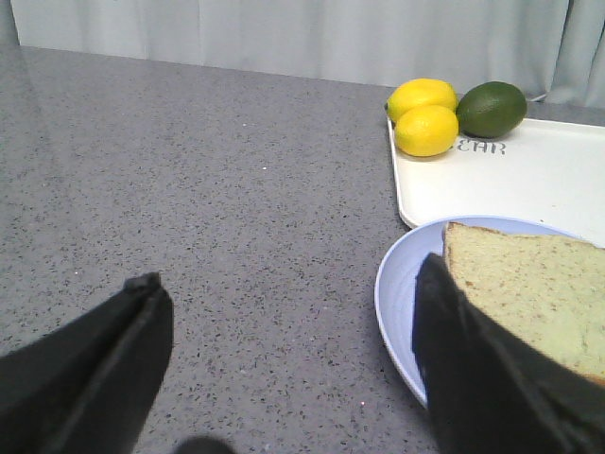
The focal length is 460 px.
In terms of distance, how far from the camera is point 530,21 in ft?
2.12

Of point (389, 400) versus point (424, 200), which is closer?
point (389, 400)

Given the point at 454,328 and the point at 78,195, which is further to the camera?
the point at 78,195

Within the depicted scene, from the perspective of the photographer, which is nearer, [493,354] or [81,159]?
[493,354]

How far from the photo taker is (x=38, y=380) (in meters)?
0.07

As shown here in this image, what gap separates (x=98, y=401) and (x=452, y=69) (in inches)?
28.37

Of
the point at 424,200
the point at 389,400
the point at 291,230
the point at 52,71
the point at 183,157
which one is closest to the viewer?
the point at 389,400

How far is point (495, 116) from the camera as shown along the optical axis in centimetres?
55.0

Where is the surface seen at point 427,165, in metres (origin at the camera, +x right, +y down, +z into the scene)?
(0.140, -0.046, 0.524)

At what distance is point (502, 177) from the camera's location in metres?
0.51

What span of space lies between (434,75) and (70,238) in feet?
1.84

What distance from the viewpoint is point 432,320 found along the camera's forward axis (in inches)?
4.03

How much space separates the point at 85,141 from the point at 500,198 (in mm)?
448

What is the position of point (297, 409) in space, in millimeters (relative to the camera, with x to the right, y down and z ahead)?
(-4, 121, 278)

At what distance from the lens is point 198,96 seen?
24.99 inches

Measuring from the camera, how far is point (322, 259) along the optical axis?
38.5 cm

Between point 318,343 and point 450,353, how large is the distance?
9.17 inches

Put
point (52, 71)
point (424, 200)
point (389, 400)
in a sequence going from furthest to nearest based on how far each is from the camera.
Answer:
point (52, 71)
point (424, 200)
point (389, 400)

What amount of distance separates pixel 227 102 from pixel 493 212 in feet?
1.20

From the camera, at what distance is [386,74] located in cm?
71.8

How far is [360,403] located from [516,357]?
0.747ft

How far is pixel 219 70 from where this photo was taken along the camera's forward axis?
71.5cm

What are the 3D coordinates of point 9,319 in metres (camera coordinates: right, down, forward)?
(-0.198, 0.076, 0.316)
